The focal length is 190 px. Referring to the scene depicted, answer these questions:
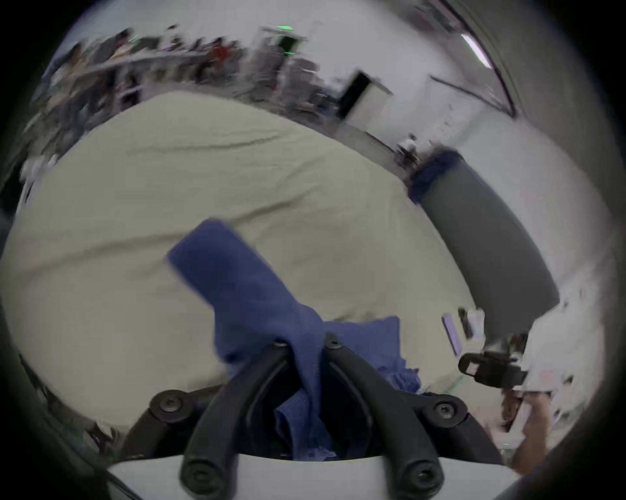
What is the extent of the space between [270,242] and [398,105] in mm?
8187

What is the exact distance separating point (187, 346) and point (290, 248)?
286 millimetres

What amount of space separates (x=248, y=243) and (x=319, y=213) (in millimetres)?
252

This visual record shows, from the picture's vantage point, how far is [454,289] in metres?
0.713

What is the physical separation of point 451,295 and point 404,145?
5945 millimetres

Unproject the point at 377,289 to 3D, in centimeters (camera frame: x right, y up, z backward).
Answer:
(17.2, -10.2, -46.9)

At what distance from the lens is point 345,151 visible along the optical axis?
1.141 metres

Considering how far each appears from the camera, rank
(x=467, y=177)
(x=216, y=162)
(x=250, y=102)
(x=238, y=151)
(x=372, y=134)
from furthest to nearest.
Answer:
(x=372, y=134), (x=250, y=102), (x=467, y=177), (x=238, y=151), (x=216, y=162)

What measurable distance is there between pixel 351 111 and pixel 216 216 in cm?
765.3

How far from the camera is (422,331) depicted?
1.480 feet

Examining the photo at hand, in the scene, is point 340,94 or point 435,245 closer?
point 435,245

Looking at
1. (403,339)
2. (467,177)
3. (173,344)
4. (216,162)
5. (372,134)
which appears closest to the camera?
(173,344)

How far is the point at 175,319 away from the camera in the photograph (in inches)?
8.74

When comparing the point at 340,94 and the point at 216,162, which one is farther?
the point at 340,94

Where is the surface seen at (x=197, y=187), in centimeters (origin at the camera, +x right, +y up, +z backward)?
(-28.3, 15.6, -38.1)

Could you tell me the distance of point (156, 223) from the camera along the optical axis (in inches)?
11.08

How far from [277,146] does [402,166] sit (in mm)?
6188

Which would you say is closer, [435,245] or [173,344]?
[173,344]

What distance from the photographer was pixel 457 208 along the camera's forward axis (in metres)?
0.955

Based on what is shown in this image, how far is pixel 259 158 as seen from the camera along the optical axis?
57.6cm

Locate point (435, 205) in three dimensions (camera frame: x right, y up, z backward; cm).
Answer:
(87.4, 32.6, -111.9)

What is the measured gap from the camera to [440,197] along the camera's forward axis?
108.0 centimetres

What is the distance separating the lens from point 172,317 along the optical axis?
22.1 cm
